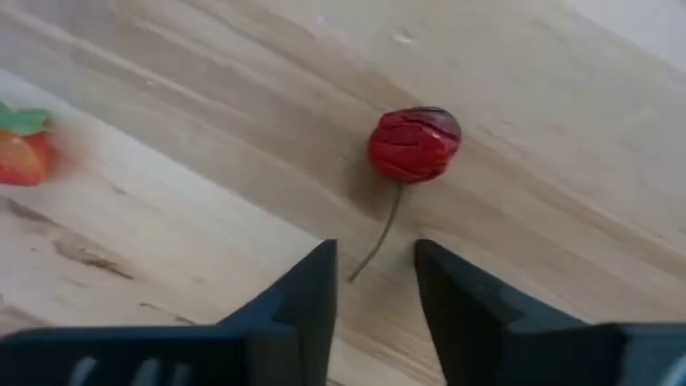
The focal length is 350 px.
Which is closer: the surface at (x=398, y=113), the surface at (x=98, y=278)?
the surface at (x=398, y=113)
For this image, is the surface at (x=610, y=257) less than 9 inches away from the camera? Reply YES or NO.
YES
Is the surface at (x=192, y=351) less than 2.4 inches out from the lens? Reply YES or NO.
YES
Give me the range from the camera to the surface at (x=444, y=232).
about 4.0 inches
Distance between the surface at (x=444, y=232) and the surface at (x=10, y=167) please
about 5.4 inches
Estimate how far the surface at (x=610, y=257) lies from the surface at (x=398, y=113) in the physical scene.
about 2.8 inches
